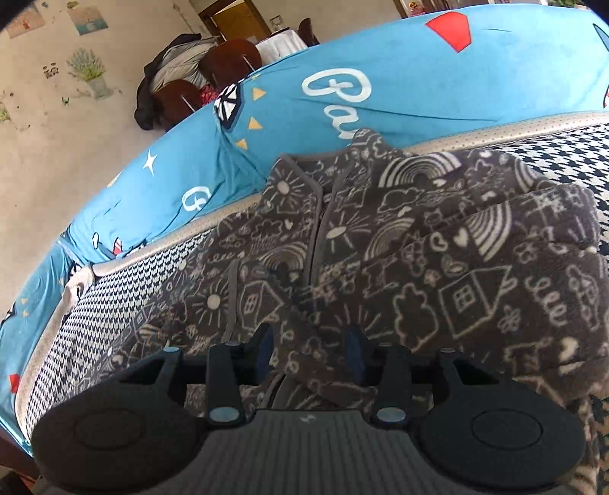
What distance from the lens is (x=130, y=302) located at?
429mm

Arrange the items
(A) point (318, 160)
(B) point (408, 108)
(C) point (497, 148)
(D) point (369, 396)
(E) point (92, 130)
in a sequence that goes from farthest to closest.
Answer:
1. (E) point (92, 130)
2. (A) point (318, 160)
3. (B) point (408, 108)
4. (C) point (497, 148)
5. (D) point (369, 396)

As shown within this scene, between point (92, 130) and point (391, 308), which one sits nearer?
point (391, 308)

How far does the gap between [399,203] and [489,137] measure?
0.523 ft

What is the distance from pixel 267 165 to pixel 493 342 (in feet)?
1.185

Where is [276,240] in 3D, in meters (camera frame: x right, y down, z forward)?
(-0.033, -0.026, 0.309)

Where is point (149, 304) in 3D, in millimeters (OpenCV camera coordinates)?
(-229, 59, 365)

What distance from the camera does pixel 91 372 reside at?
33.4cm

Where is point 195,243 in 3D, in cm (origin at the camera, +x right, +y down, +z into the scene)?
(-18.1, -3.4, 43.7)

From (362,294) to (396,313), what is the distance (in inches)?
1.25

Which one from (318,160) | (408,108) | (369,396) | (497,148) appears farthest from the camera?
(318,160)

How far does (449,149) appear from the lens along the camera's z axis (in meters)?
0.282

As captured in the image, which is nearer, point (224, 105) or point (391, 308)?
point (391, 308)

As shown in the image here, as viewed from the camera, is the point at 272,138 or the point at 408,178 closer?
the point at 408,178

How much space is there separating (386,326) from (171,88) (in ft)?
5.740

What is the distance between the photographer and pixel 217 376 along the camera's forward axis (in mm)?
73

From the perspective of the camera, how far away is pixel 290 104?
1.107 feet

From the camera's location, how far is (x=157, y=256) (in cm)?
50.2

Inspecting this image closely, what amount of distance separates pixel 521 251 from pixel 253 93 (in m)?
0.375

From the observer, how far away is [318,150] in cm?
36.1

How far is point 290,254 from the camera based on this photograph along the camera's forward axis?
27.4 cm

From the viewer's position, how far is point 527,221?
14.0 centimetres

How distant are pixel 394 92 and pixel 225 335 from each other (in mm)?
336
